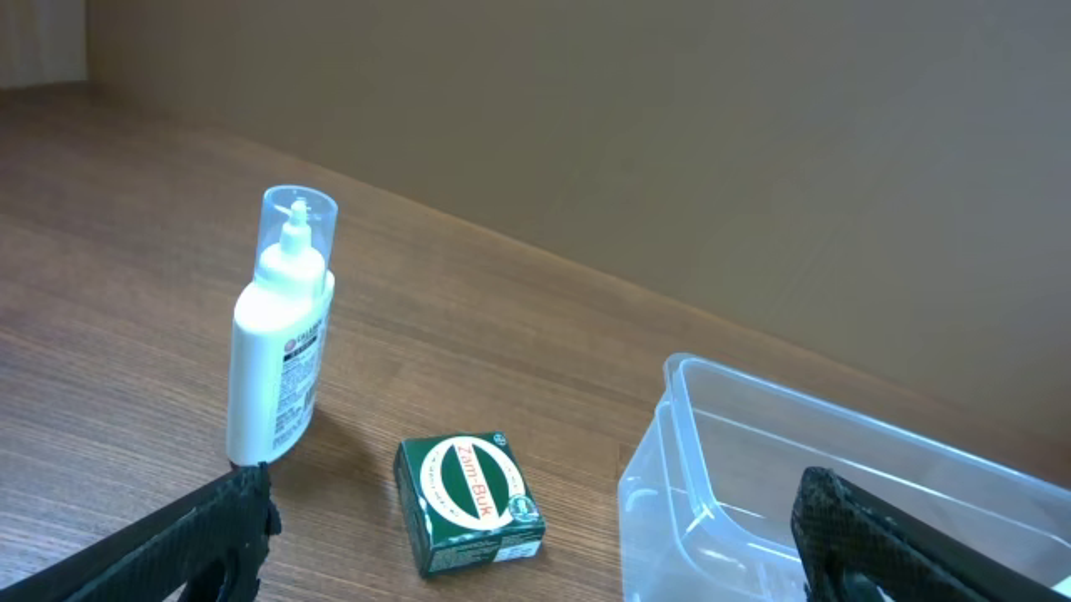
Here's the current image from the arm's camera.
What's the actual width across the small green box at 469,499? Looks like 6.4 centimeters.
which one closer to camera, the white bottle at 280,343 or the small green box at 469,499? The white bottle.
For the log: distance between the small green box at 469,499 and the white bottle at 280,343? Somewhere around 11.6 centimeters.
